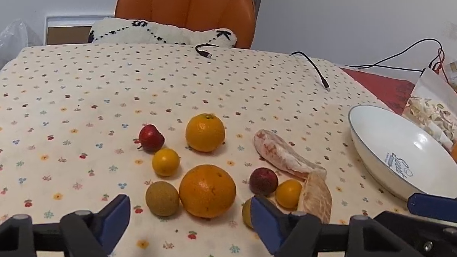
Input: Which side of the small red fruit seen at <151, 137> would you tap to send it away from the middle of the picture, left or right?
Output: Right
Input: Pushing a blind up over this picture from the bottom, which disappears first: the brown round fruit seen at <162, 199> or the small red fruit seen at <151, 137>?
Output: The brown round fruit
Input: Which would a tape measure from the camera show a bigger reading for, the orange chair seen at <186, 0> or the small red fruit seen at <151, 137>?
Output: The orange chair
